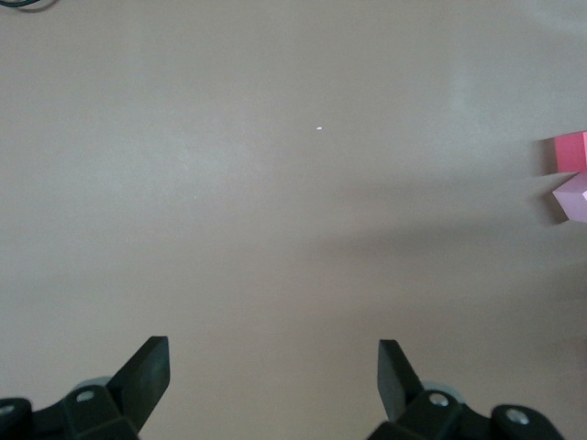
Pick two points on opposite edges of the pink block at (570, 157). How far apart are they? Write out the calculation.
True size ≈ 5.9 cm
Edge pixels: (570, 134), (570, 171)
Size in pixels = 171 − 134 = 37 px
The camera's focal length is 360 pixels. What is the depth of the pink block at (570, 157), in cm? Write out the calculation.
Distance from the camera = focal length × true size ÷ size in pixels = 360 × 5.9 ÷ 37 = 57.4 cm
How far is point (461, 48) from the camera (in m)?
0.566
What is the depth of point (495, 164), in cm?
59.0
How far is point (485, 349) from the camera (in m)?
0.635
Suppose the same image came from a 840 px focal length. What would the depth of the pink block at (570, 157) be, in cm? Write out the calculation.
Distance from the camera = focal length × true size ÷ size in pixels = 840 × 5.9 ÷ 37 = 133.9 cm
